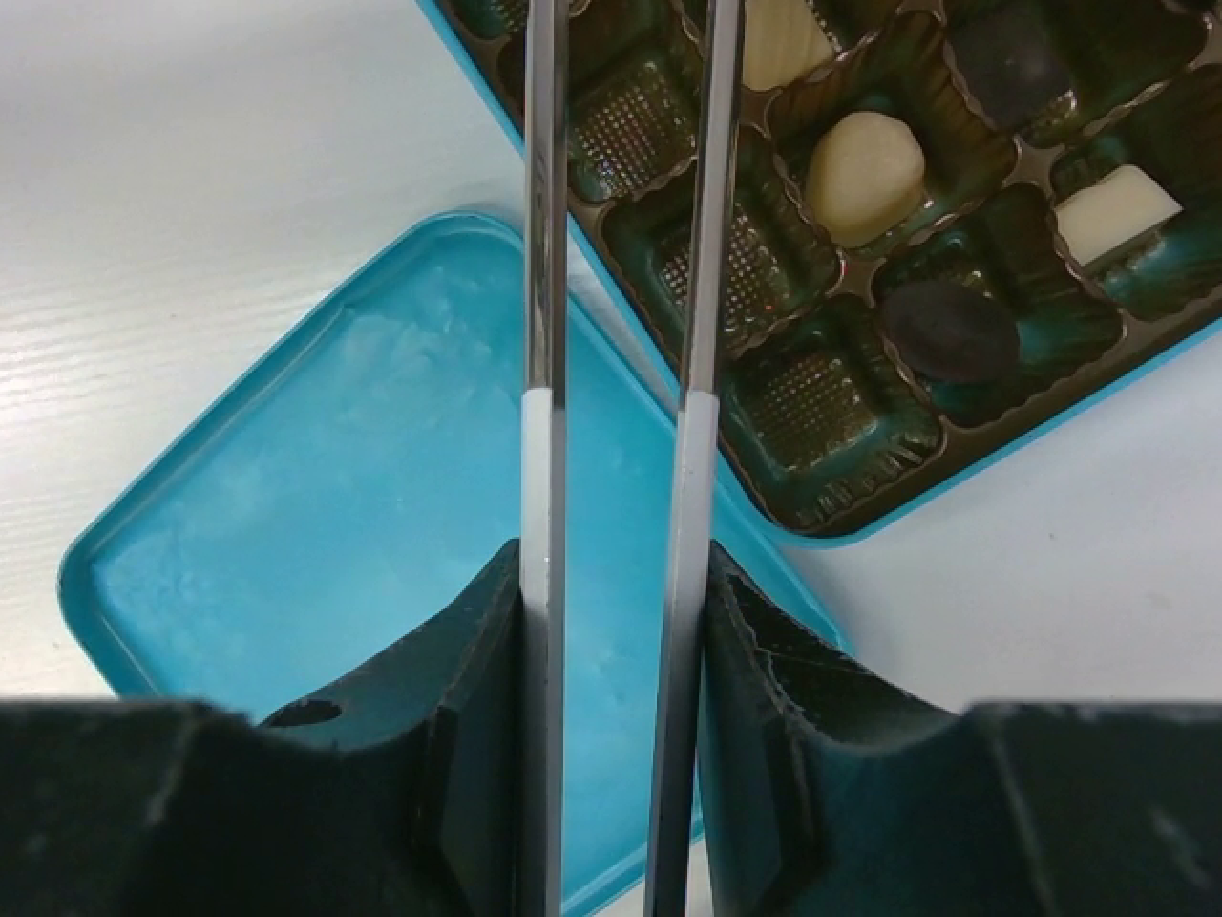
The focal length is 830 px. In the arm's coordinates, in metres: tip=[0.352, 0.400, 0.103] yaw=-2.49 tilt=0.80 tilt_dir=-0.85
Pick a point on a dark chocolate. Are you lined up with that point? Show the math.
Dark chocolate: pixel (949, 325)
Where the gripper would land if it went straight down: (638, 494)
Offset right in the image ≈ 0.075 m
Offset up in the image ≈ 0.044 m
Image right, in the arm's axes = (cos(yaw), sin(yaw)) = (cos(-2.49), sin(-2.49)) = (-0.795, -0.606)
Image up, in the arm's axes = (-sin(yaw), cos(yaw)) = (0.606, -0.795)
Move = offset right × image right + offset up × image up = 0.075 × (-0.795, -0.606) + 0.044 × (0.606, -0.795) = (-0.033, -0.080) m
Goal = tip + move = (0.352, 0.400) + (-0.033, -0.080) = (0.319, 0.320) m
Distance to move = √((-0.033)² + (-0.080)²) = 0.087 m
Lined up (within 0.02 m)? 0.087 ≥ 0.02, so no
